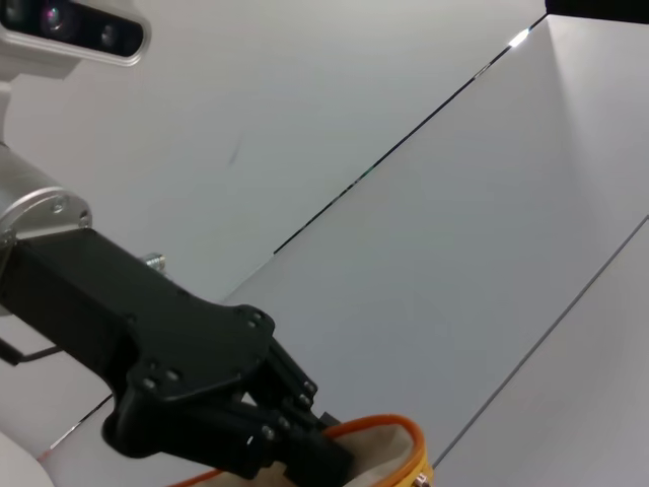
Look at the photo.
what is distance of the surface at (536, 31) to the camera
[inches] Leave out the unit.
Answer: 44.2
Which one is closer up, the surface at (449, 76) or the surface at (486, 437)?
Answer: surface at (486, 437)
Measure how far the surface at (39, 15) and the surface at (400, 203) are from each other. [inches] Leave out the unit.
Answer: 29.5
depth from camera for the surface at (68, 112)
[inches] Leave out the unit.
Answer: 27.9
